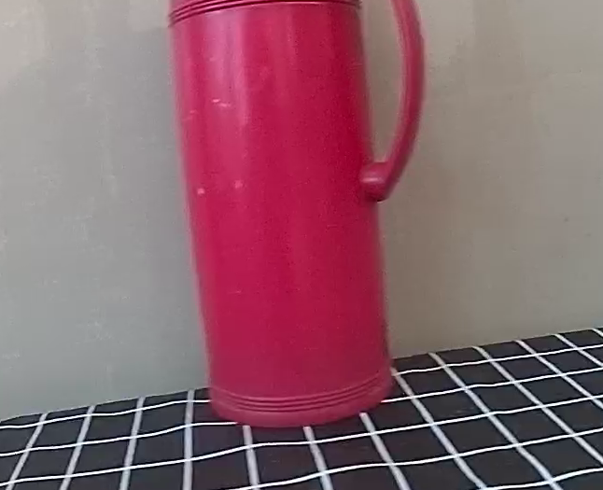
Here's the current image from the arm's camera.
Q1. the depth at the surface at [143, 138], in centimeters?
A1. 53.5 cm.

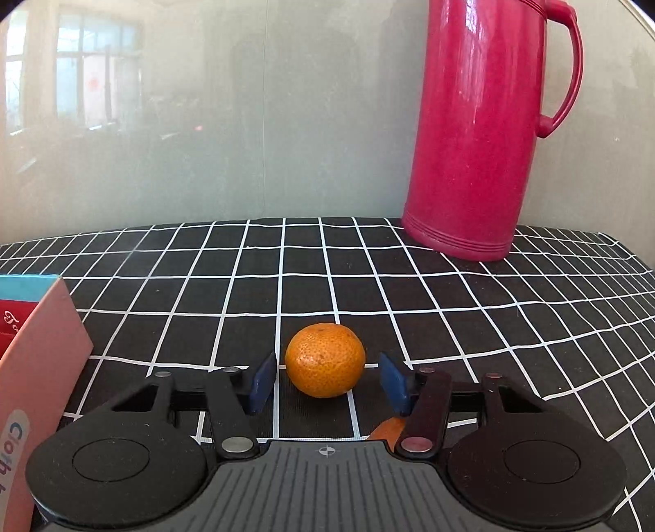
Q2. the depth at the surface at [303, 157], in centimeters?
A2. 33.6 cm.

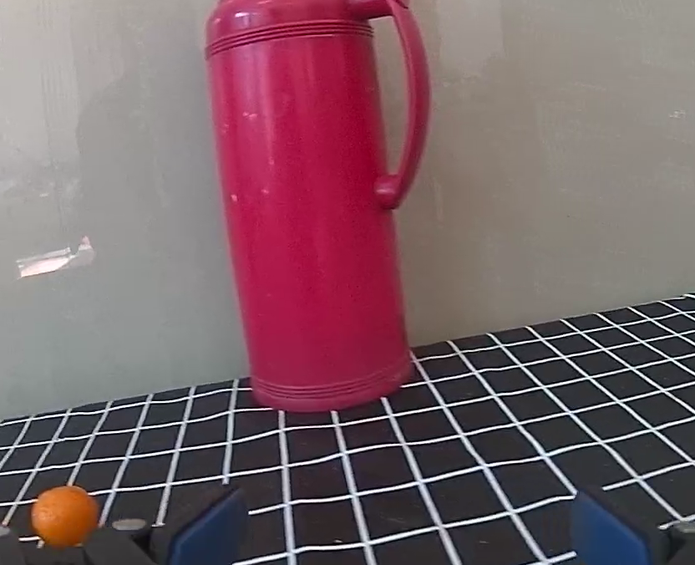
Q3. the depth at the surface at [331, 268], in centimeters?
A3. 44.8 cm.

